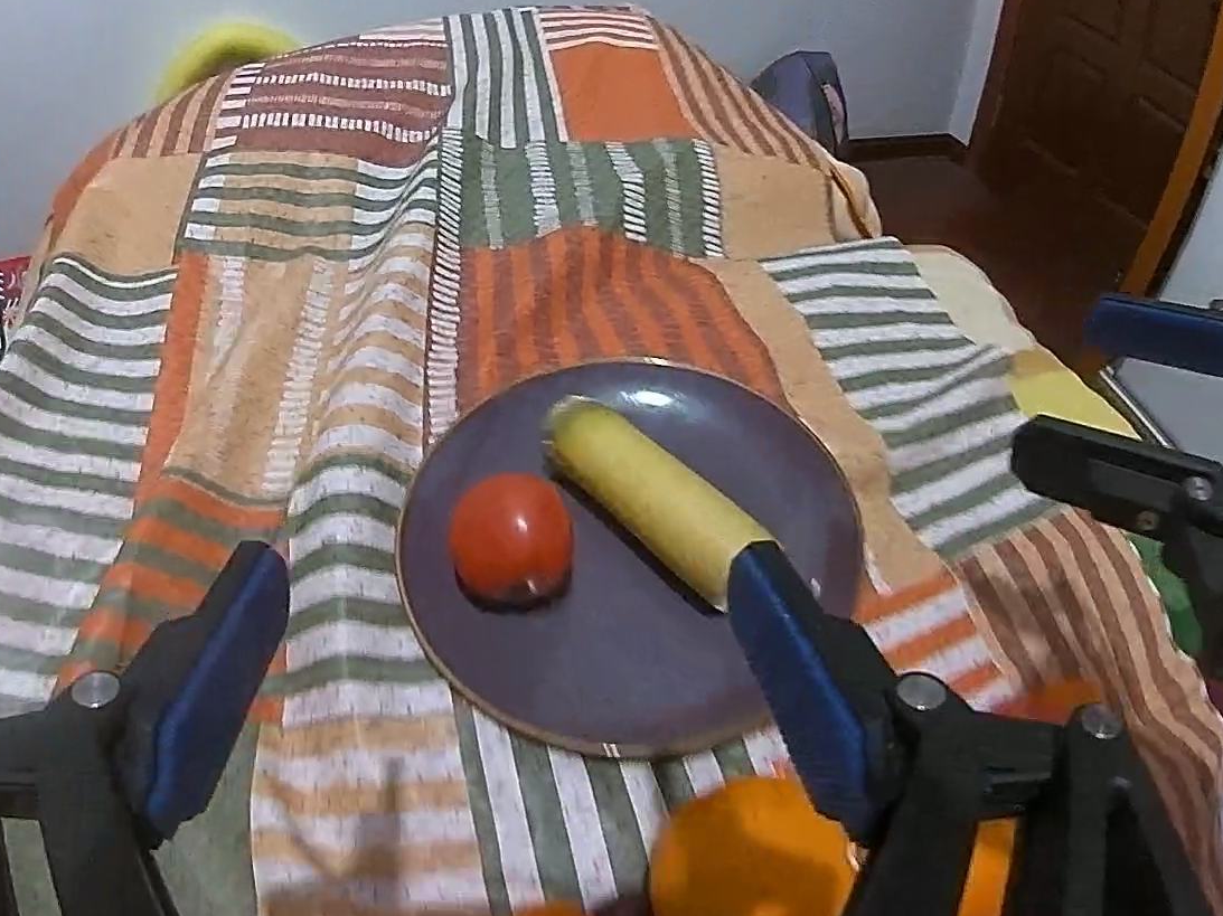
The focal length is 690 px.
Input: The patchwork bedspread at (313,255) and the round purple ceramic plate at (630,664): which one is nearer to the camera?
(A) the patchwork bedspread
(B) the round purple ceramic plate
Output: B
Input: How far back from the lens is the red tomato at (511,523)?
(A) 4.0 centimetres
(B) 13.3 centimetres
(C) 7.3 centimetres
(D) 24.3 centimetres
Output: D
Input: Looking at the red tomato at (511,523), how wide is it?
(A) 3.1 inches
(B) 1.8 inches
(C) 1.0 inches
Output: B
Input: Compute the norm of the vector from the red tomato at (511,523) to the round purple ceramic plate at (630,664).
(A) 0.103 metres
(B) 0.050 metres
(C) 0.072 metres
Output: C
